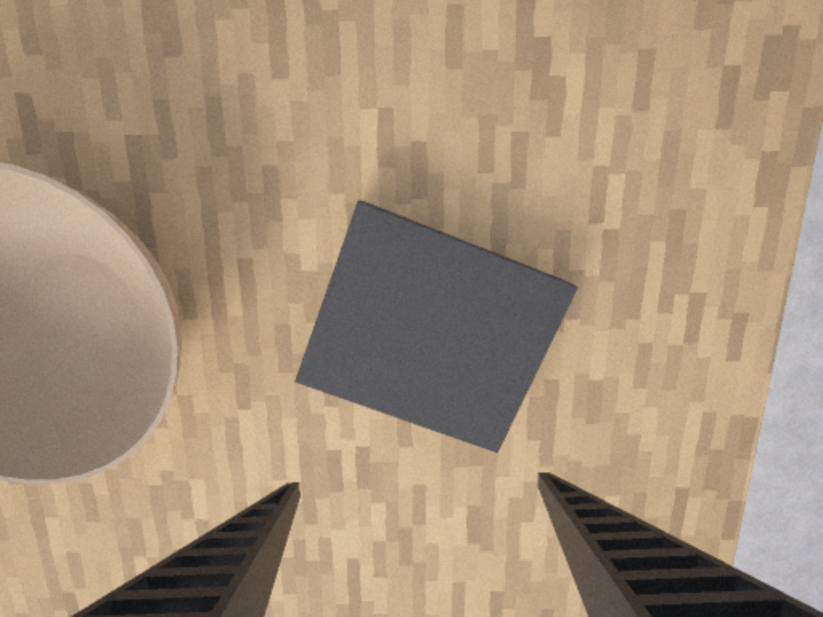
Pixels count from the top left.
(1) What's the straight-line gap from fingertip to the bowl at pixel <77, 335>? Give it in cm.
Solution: about 28 centimeters
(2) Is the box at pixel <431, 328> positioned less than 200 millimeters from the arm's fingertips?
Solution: yes
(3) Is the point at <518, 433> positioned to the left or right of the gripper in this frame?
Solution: right
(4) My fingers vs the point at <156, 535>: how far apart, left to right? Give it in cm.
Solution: left 20 centimeters
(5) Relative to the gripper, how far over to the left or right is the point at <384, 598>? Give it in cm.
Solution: left 2 centimeters
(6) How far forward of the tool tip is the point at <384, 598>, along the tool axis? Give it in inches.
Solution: about 7 inches
